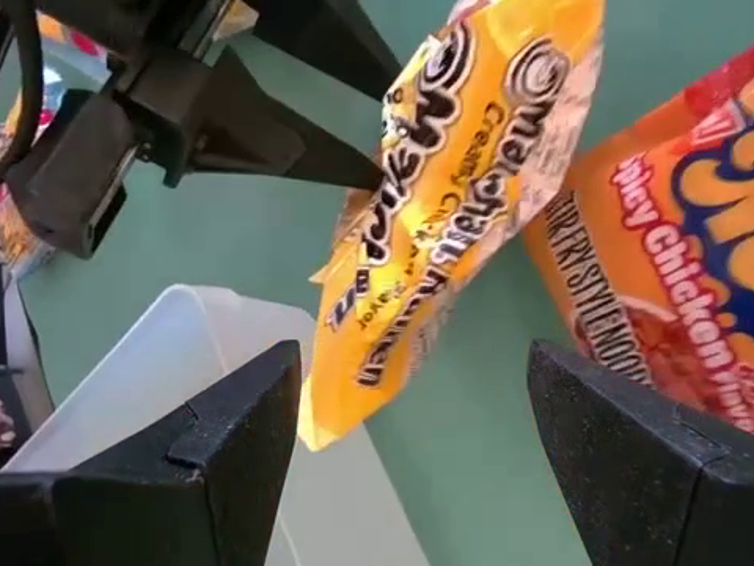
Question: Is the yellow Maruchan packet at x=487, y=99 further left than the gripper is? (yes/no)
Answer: no

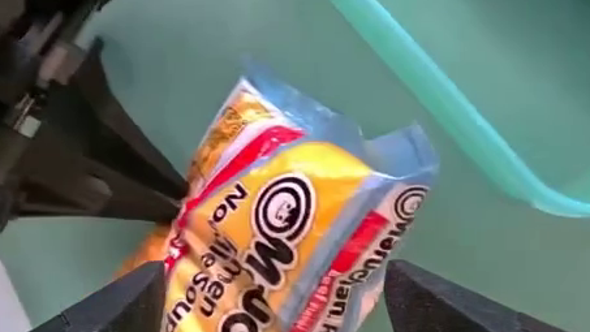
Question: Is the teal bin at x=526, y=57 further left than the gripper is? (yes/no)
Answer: no

